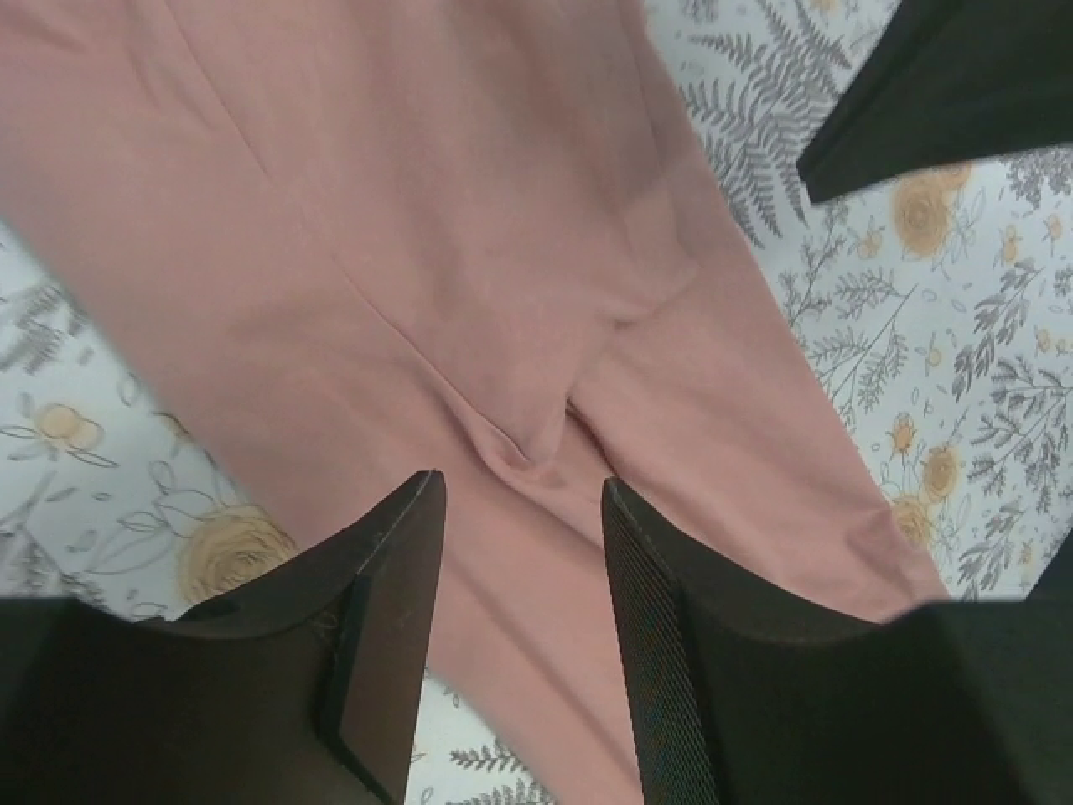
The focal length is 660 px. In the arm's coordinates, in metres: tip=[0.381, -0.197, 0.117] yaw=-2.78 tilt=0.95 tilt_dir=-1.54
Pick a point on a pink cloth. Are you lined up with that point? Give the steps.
Pink cloth: pixel (393, 238)
Spot straight below the gripper: (407, 457)
Error right in the picture ≈ -0.006 m
Error up in the picture ≈ 0.079 m
Picture right, in the arm's axes = (cos(yaw), sin(yaw)) = (cos(-2.78), sin(-2.78)) = (-0.935, -0.354)
Picture up, in the arm's axes = (-sin(yaw), cos(yaw)) = (0.354, -0.935)
Move = error right * picture right + error up * picture up = -0.006 * (-0.935, -0.354) + 0.079 * (0.354, -0.935) = (0.034, -0.072) m
Goal = tip + move = (0.381, -0.197) + (0.034, -0.072) = (0.415, -0.269) m
Length of the move = sqrt(0.034^2 + (-0.072)^2) = 0.080 m
Lined up (within 0.02 m)? 0.080 >= 0.02, so no
